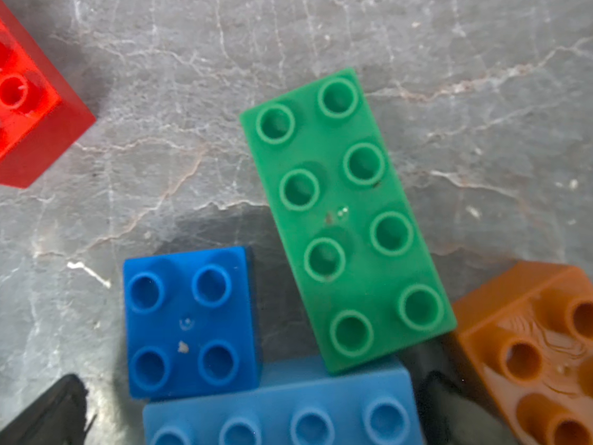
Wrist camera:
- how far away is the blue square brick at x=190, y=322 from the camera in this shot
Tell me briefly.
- Estimated at 0.086 meters.
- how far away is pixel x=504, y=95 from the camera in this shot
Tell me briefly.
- Estimated at 0.111 meters.
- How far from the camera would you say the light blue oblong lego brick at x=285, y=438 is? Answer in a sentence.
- It's roughly 0.085 meters from the lens.
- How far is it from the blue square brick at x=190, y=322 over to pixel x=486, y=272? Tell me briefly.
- approx 0.082 meters
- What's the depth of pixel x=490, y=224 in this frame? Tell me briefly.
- About 0.110 meters.
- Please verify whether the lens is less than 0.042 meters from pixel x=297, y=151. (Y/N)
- N.
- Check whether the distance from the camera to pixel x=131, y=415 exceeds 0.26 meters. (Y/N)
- N.
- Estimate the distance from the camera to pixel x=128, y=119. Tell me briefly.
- Estimated at 0.107 meters.
